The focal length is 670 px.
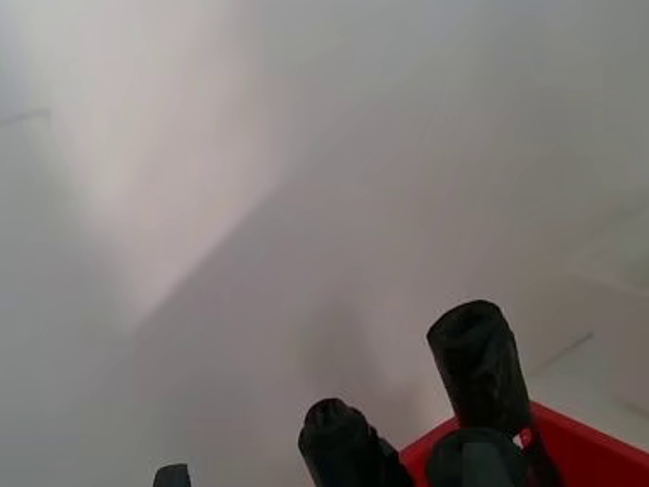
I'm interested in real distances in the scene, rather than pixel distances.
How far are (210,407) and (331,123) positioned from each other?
0.727ft

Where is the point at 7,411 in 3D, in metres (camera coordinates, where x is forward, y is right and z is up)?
(0.417, -0.202, -0.107)

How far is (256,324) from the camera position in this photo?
1.583 feet

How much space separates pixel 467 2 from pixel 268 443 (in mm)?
367

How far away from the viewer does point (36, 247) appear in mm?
413

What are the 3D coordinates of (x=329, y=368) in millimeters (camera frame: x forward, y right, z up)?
(513, 4, -96)

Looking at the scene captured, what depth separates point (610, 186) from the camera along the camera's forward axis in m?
0.61

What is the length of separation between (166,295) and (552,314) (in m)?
0.34

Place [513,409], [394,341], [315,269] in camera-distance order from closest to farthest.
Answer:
[513,409]
[315,269]
[394,341]

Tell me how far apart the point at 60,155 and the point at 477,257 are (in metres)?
0.33

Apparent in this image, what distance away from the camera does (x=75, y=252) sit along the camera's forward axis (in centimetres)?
42.3

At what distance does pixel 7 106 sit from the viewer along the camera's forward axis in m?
0.40

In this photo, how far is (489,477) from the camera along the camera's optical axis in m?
0.17

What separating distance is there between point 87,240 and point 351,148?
0.647 ft

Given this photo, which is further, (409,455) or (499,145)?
(499,145)

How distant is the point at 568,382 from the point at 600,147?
0.20 metres

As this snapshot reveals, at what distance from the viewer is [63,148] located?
0.41m

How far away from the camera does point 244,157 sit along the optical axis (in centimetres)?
46.2

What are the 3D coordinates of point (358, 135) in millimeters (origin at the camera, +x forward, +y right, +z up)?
(496, 25, 79)

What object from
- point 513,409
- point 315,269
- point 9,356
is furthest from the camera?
point 315,269

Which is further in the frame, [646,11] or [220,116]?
[646,11]

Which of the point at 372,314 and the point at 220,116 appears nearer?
the point at 220,116

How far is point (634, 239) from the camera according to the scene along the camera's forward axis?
1.778 ft
